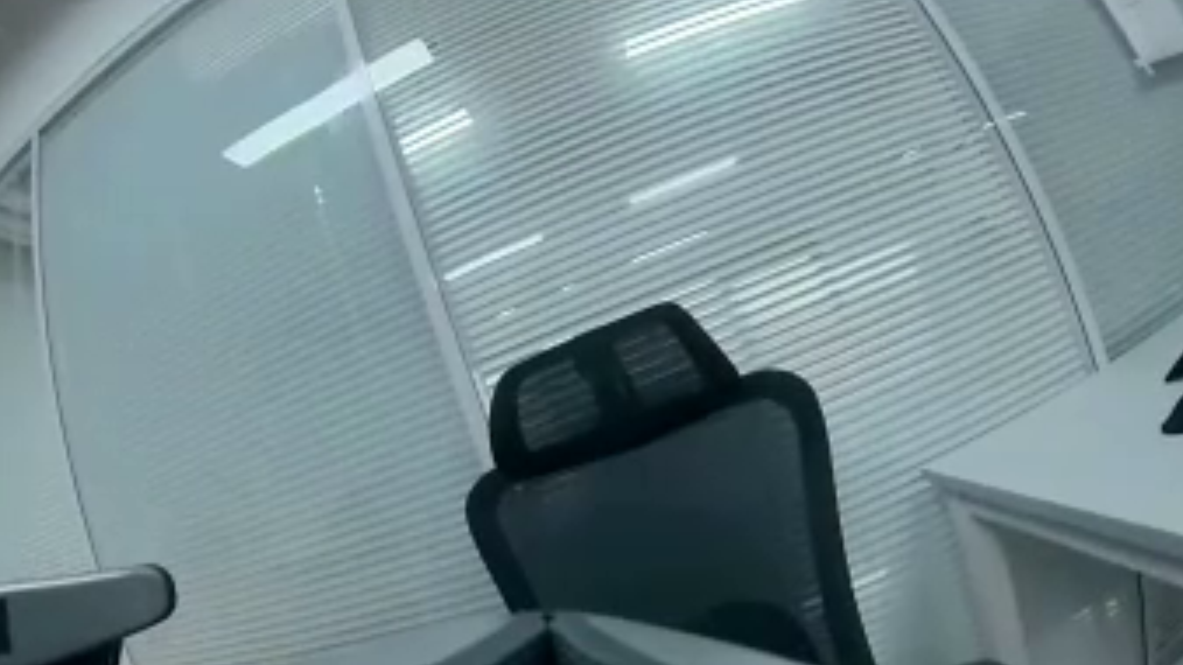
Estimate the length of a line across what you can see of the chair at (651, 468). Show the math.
True size: about 47.7 cm
Edge pixels: (490, 438), (837, 504)
Size in the image = sqrt((837 - 490)^2 + (504 - 438)^2) = 353 px
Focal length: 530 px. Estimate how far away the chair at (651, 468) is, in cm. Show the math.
Distance from the camera = focal length * true size / size in the image = 530 * 47.7 / 353 = 71.6 cm
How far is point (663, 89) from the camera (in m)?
0.87
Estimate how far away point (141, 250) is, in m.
1.06
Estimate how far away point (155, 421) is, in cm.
102.2
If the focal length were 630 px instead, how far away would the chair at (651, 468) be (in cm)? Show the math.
Distance from the camera = focal length * true size / size in the image = 630 * 47.7 / 353 = 85.1 cm
